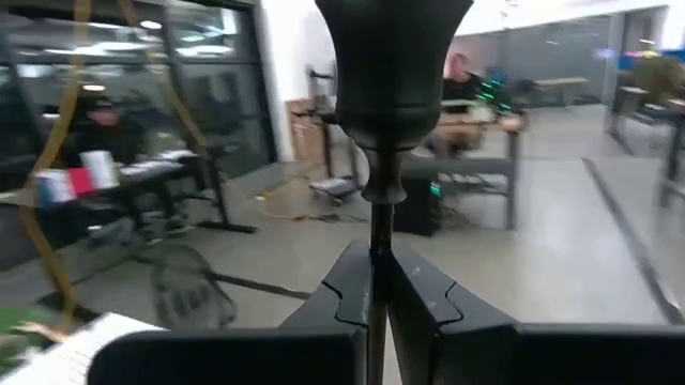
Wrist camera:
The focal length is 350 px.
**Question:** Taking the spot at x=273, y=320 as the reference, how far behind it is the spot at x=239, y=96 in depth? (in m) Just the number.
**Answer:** 2.54

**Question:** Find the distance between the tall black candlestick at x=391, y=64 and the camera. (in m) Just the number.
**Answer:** 0.08

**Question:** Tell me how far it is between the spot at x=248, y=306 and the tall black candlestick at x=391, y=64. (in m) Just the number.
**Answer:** 2.21

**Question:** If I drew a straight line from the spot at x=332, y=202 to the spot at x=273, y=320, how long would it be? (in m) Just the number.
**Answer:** 1.76

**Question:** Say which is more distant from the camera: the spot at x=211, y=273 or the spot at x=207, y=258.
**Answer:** spot at x=207, y=258

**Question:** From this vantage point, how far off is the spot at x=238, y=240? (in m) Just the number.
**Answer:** 3.01

